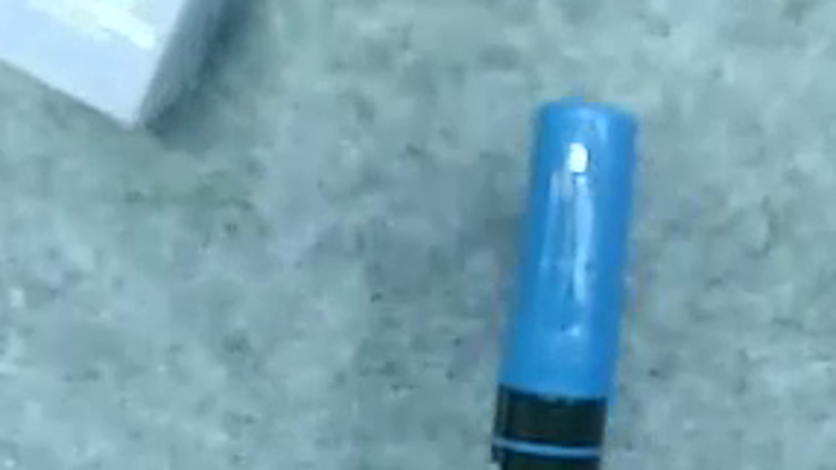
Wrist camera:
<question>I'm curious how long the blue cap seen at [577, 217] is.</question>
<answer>0.027 m</answer>
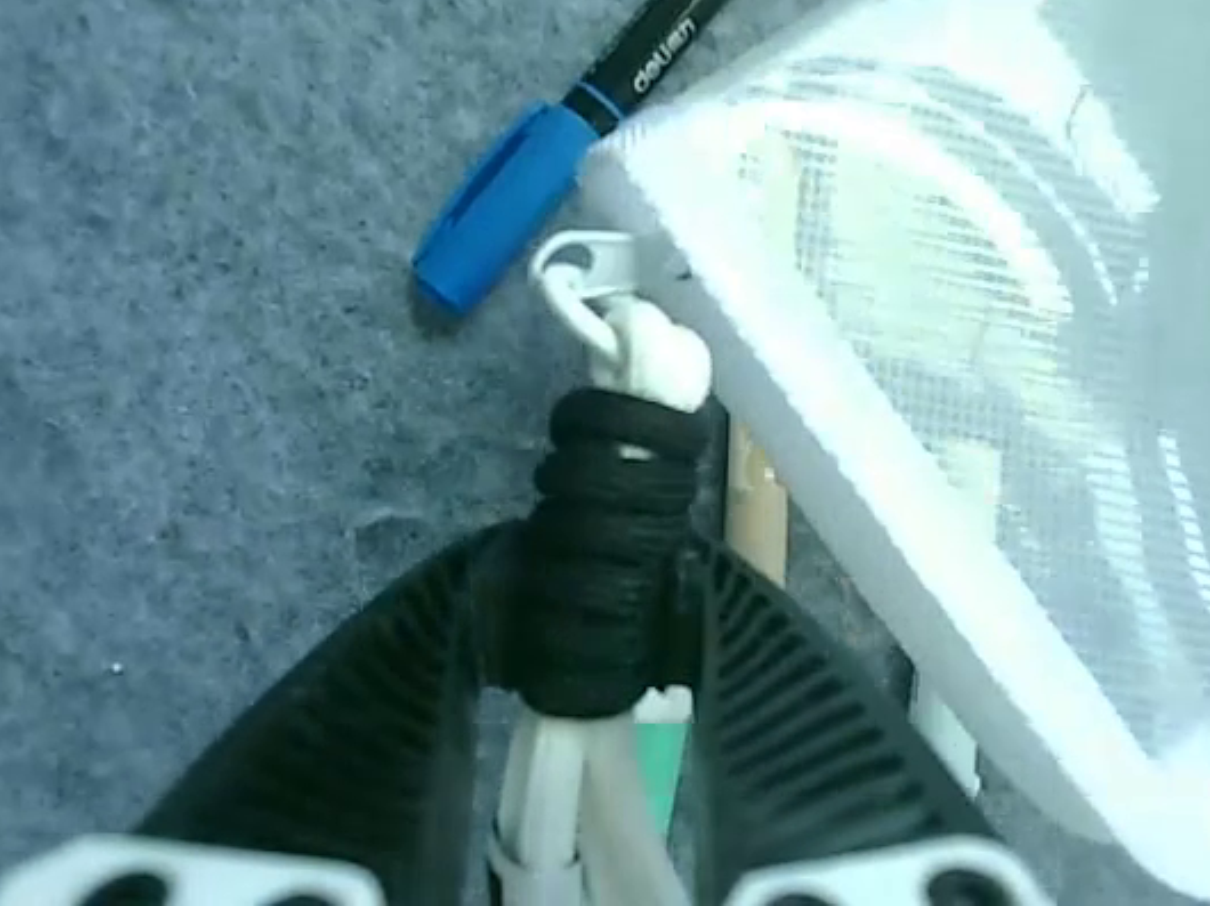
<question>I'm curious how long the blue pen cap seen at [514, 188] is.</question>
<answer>0.040 m</answer>
